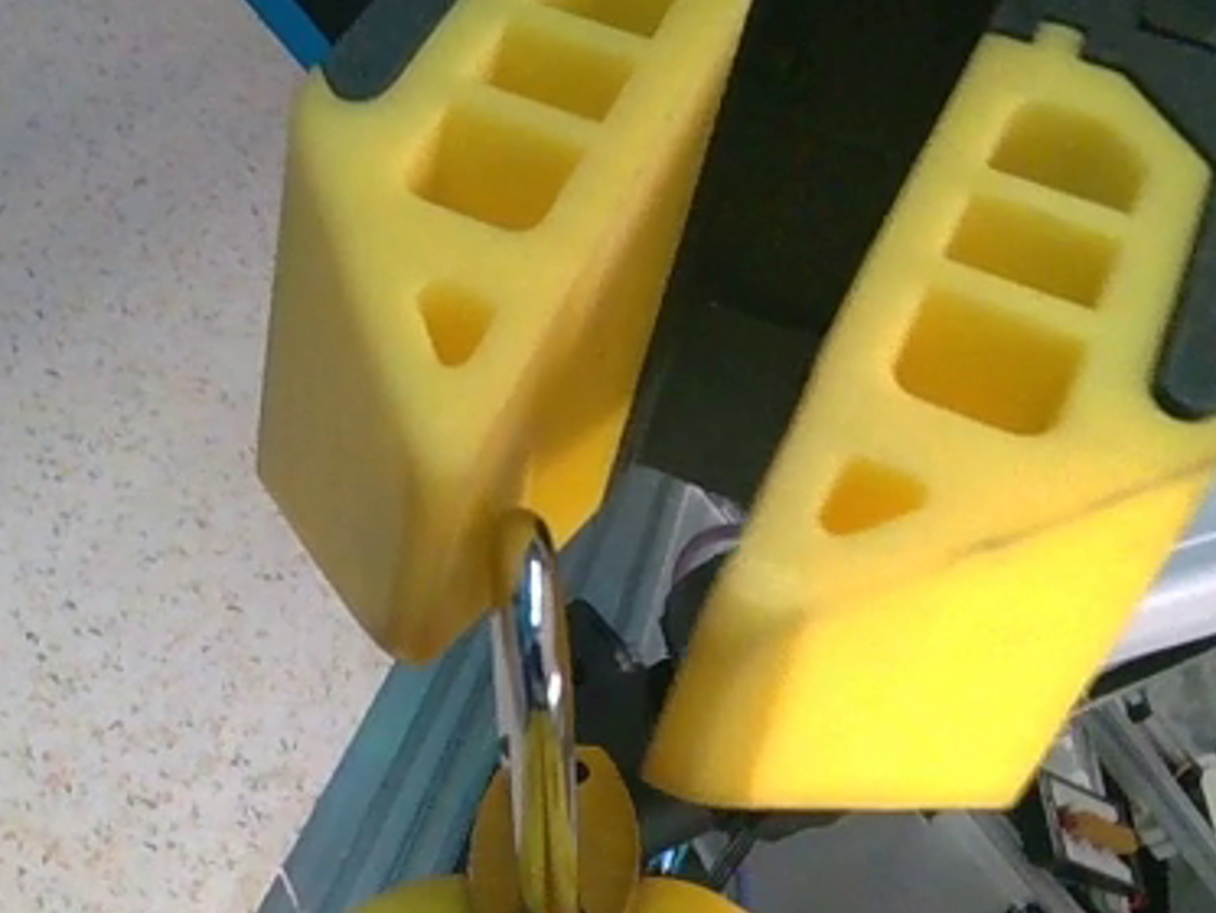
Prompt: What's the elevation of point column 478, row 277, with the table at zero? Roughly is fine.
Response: 250 millimetres

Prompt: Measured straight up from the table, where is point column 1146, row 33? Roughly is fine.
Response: 290 millimetres

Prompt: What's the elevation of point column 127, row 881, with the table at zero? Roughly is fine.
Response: 0 millimetres

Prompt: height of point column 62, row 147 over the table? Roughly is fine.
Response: 0 millimetres

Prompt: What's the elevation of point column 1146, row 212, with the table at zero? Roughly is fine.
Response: 282 millimetres

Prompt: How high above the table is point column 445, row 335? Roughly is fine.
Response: 247 millimetres

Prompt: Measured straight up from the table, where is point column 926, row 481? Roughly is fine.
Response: 266 millimetres

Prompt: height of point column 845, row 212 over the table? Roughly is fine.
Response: 259 millimetres

